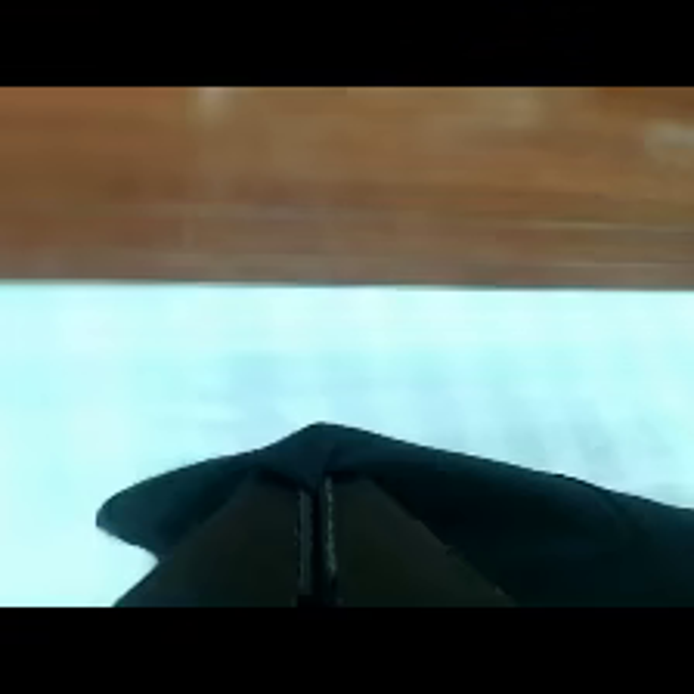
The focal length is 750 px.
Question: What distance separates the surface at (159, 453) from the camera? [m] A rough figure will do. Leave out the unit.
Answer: 0.50

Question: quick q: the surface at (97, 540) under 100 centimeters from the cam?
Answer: yes

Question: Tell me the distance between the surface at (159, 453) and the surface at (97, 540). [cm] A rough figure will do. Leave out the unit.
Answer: 7

